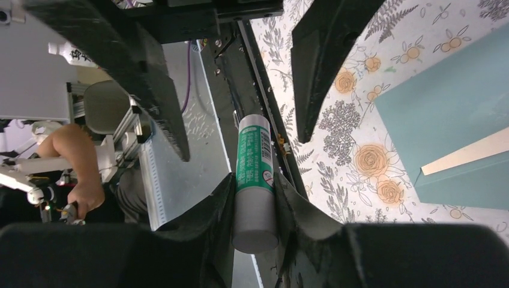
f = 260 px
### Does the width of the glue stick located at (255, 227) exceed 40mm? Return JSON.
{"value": false}

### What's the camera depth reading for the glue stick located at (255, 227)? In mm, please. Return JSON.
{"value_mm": 100}

